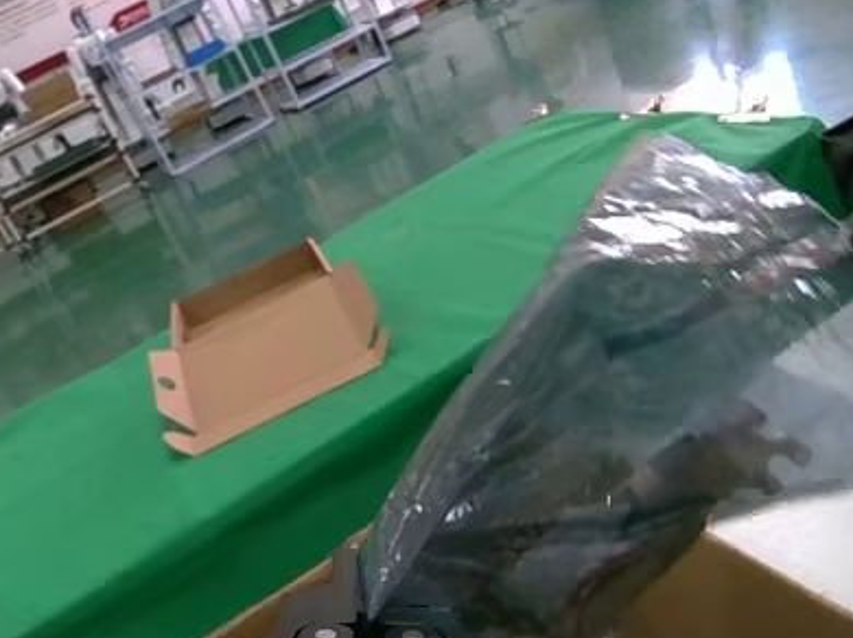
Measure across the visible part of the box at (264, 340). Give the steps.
Actual size ≈ 29.4 cm
Edge pixels: (155, 394), (367, 290)
Size in pixels = sqrt((367 - 155)^2 + (394 - 290)^2) = 236 px
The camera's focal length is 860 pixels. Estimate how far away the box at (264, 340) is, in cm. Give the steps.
Distance from the camera = focal length * actual size / size in pixels = 860 * 29.4 / 236 = 107.1 cm
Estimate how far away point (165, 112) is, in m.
7.490
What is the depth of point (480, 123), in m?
4.708
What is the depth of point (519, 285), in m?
1.022
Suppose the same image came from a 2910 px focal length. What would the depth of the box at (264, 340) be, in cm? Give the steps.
Distance from the camera = focal length * actual size / size in pixels = 2910 * 29.4 / 236 = 362.5 cm
